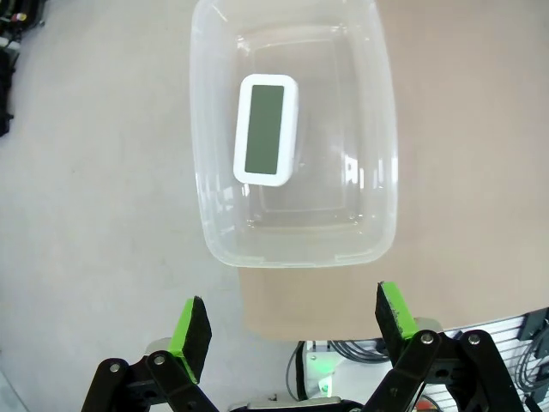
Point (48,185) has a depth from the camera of 154.6 centimetres.
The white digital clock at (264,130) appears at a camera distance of 36.8 centimetres.
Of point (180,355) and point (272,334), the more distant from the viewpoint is point (272,334).
